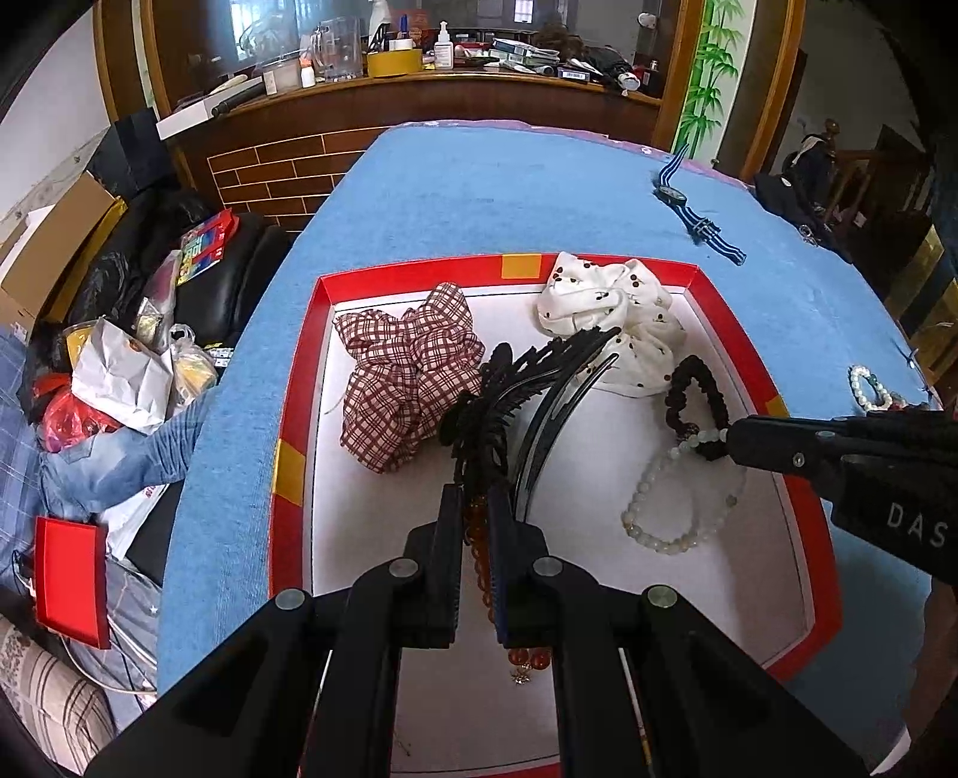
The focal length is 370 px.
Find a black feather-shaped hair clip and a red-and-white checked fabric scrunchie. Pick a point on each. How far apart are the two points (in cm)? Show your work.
Black feather-shaped hair clip: at (509, 384), depth ≈ 15.5 cm
Red-and-white checked fabric scrunchie: at (402, 384), depth ≈ 15.7 cm
Gap in the image plane ≈ 4.6 cm
Depth gap = 15.7 - 15.5 = 0.2 cm
Straight-line distance = sqrt(gap in the image plane^2 + depth gap^2) = sqrt(4.6^2 + 0.2^2) = 4.6 cm
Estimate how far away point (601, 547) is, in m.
0.147
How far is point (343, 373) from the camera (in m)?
0.189
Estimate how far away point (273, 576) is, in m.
0.111
